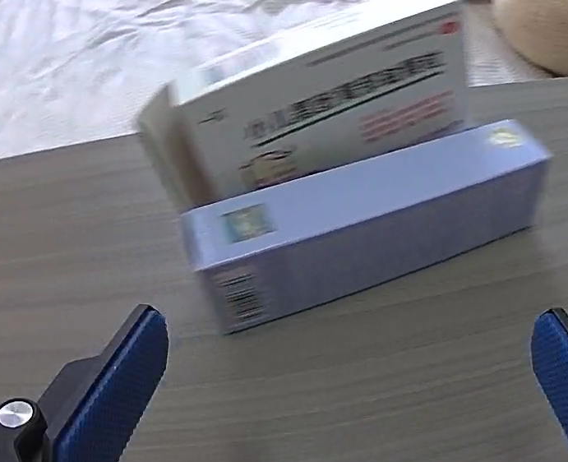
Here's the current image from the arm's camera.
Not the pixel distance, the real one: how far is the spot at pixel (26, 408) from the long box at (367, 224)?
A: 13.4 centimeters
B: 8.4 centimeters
A
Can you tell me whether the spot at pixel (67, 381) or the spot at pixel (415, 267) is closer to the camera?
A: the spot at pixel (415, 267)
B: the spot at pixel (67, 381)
B
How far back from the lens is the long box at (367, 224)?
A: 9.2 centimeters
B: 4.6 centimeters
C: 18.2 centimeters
C
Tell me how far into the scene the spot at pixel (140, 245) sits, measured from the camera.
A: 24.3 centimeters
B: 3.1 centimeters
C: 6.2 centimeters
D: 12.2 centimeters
A
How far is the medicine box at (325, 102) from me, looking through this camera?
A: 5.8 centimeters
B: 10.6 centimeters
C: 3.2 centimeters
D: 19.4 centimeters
D
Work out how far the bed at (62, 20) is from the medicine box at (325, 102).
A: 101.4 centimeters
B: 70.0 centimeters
B
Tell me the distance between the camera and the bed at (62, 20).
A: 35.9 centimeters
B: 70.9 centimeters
B
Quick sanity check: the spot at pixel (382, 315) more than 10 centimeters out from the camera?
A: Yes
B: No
A
